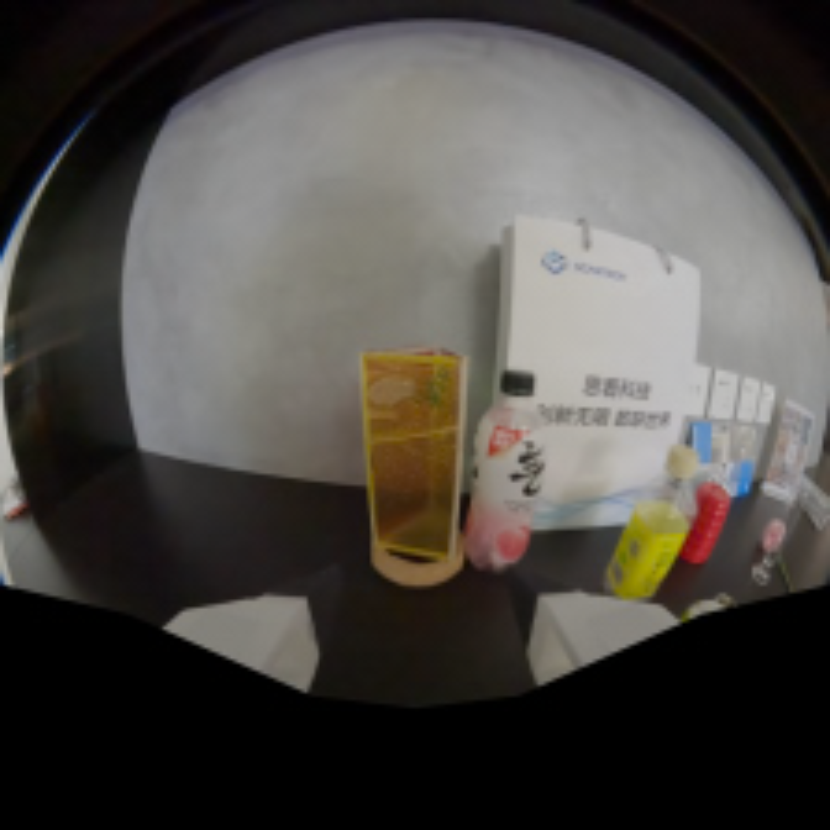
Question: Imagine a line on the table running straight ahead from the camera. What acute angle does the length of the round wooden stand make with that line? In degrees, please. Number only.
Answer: 89

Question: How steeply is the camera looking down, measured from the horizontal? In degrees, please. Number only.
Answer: 19

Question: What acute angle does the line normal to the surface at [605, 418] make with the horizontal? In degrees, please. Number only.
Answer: 3

